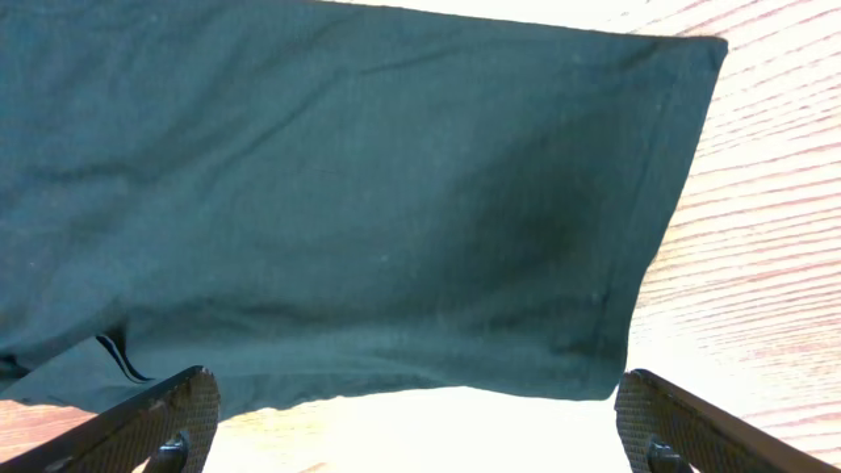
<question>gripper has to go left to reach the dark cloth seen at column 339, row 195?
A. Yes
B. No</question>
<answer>A.</answer>
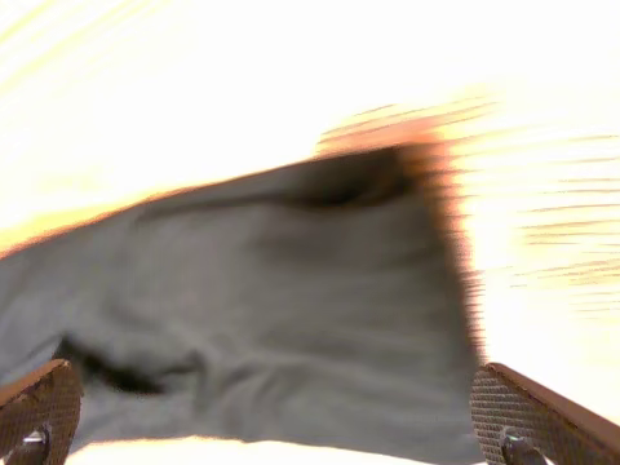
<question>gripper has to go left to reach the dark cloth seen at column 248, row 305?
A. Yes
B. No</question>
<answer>A.</answer>
